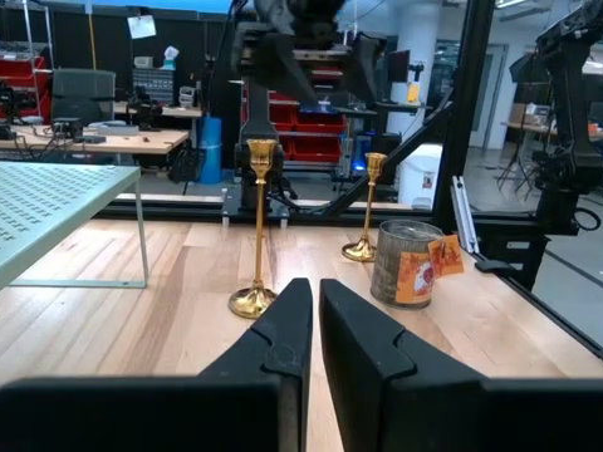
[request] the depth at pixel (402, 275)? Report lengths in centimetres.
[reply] 48.4 cm
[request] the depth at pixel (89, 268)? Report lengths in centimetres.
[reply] 53.6 cm
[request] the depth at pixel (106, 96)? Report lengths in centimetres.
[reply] 236.1 cm
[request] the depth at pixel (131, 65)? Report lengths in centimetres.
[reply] 314.6 cm
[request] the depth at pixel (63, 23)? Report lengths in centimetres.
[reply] 298.6 cm
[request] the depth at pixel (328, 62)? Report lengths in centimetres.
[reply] 46.5 cm
